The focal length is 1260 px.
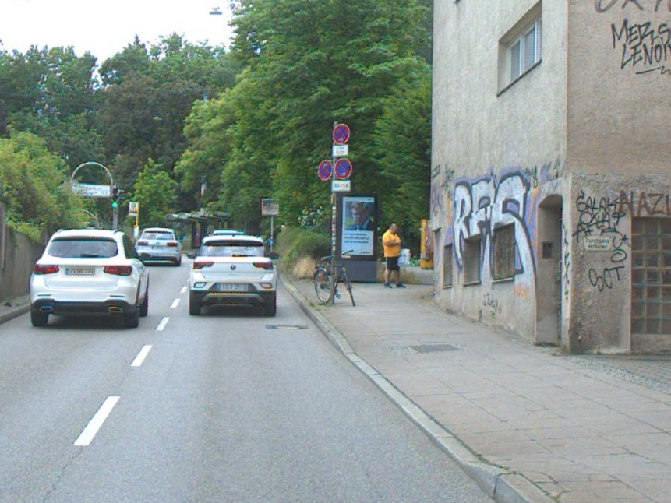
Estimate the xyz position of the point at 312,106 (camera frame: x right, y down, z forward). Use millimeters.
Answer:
(-694, -4180, 37937)

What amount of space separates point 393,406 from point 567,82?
20.4 feet

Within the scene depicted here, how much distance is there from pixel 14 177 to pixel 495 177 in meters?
14.2

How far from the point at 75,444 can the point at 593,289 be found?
8.35 m

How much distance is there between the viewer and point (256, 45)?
1859 inches

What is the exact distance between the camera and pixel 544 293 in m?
17.6

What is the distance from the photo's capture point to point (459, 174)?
2369 cm

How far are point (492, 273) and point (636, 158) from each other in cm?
448

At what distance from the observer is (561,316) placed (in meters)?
17.5

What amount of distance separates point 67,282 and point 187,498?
13.4 m

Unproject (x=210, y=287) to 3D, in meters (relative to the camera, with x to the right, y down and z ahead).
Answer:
(-2.42, 0.67, 24.23)

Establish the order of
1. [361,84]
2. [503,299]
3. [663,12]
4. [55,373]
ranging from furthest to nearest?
[361,84] > [503,299] > [663,12] > [55,373]

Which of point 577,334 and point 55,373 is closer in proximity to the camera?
point 55,373

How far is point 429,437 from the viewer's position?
10.1 m

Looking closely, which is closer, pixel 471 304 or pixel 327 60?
pixel 471 304

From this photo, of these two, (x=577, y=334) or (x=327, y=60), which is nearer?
(x=577, y=334)

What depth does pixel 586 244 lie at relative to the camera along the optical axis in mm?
16030

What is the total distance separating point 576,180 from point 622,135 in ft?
3.15

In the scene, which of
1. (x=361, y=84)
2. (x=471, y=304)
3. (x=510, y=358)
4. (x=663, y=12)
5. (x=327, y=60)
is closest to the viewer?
(x=510, y=358)

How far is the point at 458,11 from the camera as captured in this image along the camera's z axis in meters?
24.2

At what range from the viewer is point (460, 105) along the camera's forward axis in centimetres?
2370

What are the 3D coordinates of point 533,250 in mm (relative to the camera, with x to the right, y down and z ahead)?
(2807, -20, 18124)

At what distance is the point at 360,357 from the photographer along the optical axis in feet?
54.1
